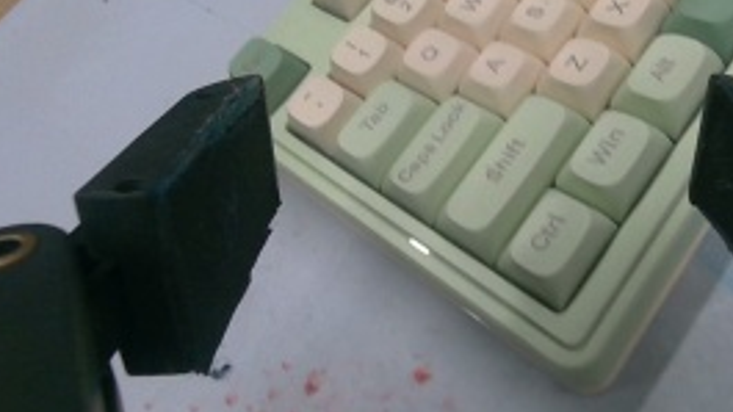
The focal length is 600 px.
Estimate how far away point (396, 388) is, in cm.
15.4
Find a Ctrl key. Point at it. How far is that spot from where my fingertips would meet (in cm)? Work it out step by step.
Where the fingertips would meet: at (480, 126), depth ≈ 10.8 cm
Ctrl key: at (565, 233), depth ≈ 12.7 cm
Ahead = object depth - fingertip depth = 12.7 - 10.8 = 1.9 cm
Right of the fingertips ≈ 1.9 cm
Down from the fingertips ≈ 2.2 cm
Straight-line distance = √(ahead² + right² + down²) = √(1.9² + 1.9² + 2.2²) = 3.5 cm
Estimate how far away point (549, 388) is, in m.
0.14
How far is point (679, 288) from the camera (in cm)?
14.1
